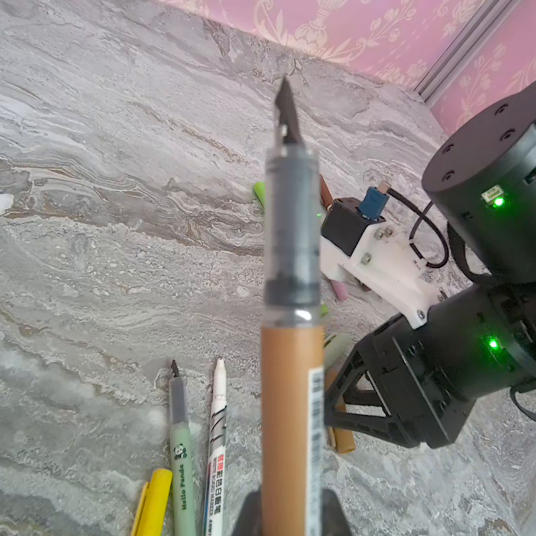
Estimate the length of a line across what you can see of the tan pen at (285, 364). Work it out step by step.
True span: about 1.0 cm
Edges: (261, 364), (322, 364)
Span in the image = 322 - 261 = 61 px
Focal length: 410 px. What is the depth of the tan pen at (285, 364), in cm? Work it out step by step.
Depth = focal length * true span / span in the image = 410 * 1.0 / 61 = 6.7 cm
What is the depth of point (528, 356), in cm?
20.8
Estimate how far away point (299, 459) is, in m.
0.071
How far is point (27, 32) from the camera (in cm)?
36.9
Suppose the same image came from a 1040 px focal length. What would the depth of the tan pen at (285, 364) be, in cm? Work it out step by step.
Depth = focal length * true span / span in the image = 1040 * 1.0 / 61 = 17.0 cm
